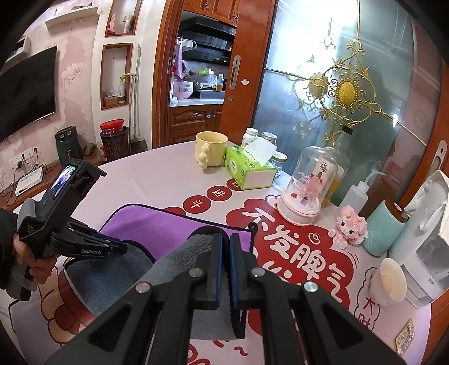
Prompt: Would the green tissue box near x=247, y=171 be too wide for fingers opened to 4 cm?
(A) No
(B) Yes
Response: B

Prompt: How far should the green tissue box near x=247, y=171 move left/right, up/down and forward/back, in the camera's frame, to reach where the cream mug near x=211, y=143 is?
(A) 9.0 cm left, 8.1 cm down and 4.0 cm forward
(B) 9.0 cm right, 8.1 cm down and 4.0 cm forward
(C) 9.0 cm left, 8.1 cm up and 4.0 cm forward
(D) 9.0 cm right, 8.1 cm up and 4.0 cm forward
Response: C

